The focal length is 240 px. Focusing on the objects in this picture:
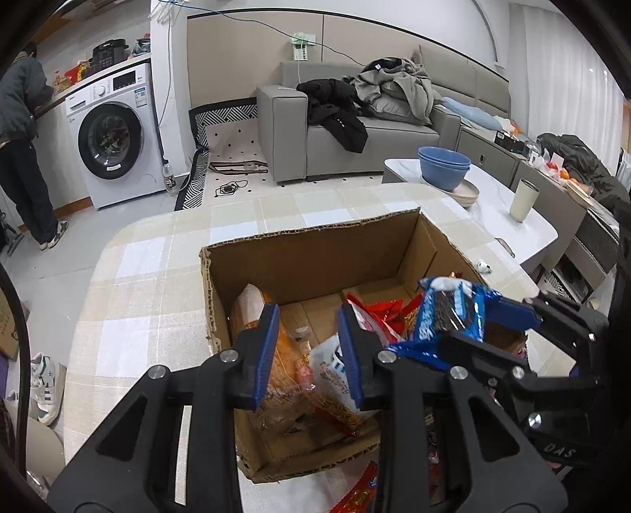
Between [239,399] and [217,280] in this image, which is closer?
[239,399]

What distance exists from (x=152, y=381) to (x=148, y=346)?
280 millimetres

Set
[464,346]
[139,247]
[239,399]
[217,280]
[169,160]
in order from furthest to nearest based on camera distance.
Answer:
1. [169,160]
2. [139,247]
3. [217,280]
4. [464,346]
5. [239,399]

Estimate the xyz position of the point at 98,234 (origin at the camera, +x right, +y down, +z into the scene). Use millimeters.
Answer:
(-1519, -130, 1293)

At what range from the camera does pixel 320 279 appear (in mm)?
275

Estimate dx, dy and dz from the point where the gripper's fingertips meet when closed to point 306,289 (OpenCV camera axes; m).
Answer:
(-0.002, 0.007, 0.148)

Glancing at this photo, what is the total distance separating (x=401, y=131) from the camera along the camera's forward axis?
1545 millimetres

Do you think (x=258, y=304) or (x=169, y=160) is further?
(x=169, y=160)

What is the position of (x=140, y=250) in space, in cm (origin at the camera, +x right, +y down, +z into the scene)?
(-32.8, -0.4, 40.0)

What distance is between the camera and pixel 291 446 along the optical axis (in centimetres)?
17.3

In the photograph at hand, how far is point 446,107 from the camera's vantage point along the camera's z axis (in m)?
1.944

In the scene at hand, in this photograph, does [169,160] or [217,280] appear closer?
[217,280]

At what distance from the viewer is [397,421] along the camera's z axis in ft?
0.163

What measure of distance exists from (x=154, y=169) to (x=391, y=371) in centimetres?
190.1

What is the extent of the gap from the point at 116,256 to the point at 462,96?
3569 millimetres

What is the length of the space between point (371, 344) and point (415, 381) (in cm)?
2.6

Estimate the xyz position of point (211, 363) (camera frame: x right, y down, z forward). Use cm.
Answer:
(-3.2, 3.7, 7.2)

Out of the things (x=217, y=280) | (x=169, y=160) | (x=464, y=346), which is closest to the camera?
(x=464, y=346)

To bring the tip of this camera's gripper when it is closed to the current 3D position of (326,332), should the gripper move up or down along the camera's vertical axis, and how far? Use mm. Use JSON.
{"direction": "down", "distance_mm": 53}

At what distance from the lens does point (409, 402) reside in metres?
0.055

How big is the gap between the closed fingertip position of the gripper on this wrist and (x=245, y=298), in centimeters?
11.5

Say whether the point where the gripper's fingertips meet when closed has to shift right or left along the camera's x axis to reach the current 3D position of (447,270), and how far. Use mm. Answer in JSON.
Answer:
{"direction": "right", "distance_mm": 148}

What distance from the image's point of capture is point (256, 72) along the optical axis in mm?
1530

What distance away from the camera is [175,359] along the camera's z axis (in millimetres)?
261

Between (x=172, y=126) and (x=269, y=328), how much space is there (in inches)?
66.46

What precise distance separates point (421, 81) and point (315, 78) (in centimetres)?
96.8

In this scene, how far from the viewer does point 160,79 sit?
40.34 inches
